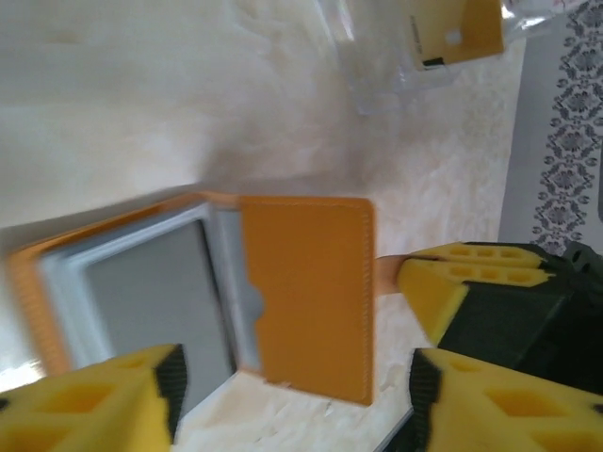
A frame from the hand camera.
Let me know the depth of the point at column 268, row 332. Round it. 18 cm
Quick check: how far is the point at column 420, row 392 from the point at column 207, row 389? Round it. 12 cm
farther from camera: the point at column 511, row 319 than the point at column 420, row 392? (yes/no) Yes
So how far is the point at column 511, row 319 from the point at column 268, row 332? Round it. 11 cm
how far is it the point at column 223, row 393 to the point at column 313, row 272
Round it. 10 cm
